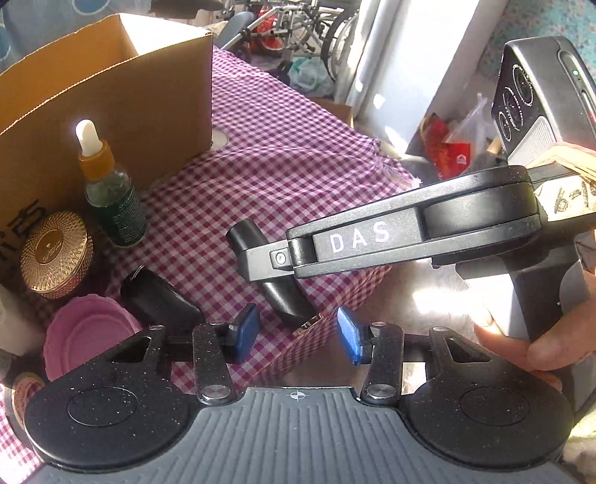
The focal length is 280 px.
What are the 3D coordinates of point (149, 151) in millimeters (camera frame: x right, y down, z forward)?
(-109, -69, 176)

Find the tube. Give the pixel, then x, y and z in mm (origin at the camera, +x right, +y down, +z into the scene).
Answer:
(287, 301), at (-6, 29, 145)

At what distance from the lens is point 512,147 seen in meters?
0.105

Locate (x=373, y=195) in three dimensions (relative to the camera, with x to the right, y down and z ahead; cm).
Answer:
(6.4, -4.3, 23.5)

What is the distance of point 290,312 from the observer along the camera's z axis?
14.4cm

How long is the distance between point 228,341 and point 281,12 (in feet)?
3.622

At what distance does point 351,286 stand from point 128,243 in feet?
0.505

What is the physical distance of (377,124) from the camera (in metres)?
1.067

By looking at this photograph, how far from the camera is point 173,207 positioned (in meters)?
0.192

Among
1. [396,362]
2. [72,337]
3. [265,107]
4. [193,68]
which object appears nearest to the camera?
[396,362]

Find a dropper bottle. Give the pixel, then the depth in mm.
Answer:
(112, 186), 130 mm

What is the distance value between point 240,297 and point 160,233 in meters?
0.074

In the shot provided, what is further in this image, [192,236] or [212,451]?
[192,236]

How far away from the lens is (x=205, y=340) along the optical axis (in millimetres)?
85

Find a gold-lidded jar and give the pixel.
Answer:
(56, 257)

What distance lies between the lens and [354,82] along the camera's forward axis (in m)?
0.979

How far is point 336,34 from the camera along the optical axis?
0.971 meters

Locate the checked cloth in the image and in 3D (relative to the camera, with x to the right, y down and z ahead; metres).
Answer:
[298,156], at (-0.001, -0.076, 0.233)

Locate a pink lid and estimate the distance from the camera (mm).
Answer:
[89,335], 126 mm

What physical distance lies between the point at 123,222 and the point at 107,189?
0.026 metres

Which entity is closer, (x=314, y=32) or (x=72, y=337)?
(x=72, y=337)

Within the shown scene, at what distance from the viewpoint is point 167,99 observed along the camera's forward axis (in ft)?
0.510

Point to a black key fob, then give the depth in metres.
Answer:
(160,302), 0.142 metres
